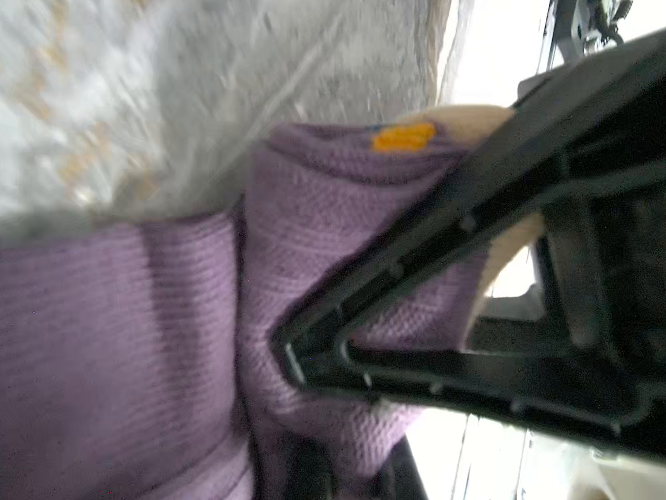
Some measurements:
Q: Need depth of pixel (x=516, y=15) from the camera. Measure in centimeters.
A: 16.3
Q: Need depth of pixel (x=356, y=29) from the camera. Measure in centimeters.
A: 9.8
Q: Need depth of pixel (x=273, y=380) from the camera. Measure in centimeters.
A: 7.8
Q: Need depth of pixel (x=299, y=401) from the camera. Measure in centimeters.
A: 7.9
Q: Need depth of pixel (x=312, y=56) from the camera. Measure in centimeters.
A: 8.9
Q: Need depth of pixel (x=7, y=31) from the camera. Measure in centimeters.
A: 5.5
